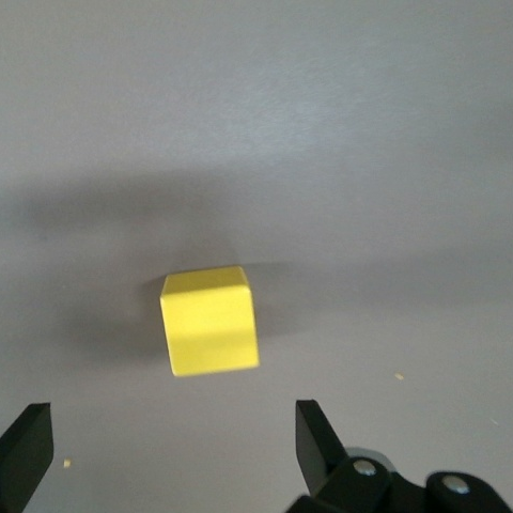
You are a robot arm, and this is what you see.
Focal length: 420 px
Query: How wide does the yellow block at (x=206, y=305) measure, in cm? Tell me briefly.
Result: The yellow block at (x=206, y=305) is approximately 5.0cm in width.
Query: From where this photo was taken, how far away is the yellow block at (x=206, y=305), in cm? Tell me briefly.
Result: The distance from the camera to the yellow block at (x=206, y=305) is 22.8cm.
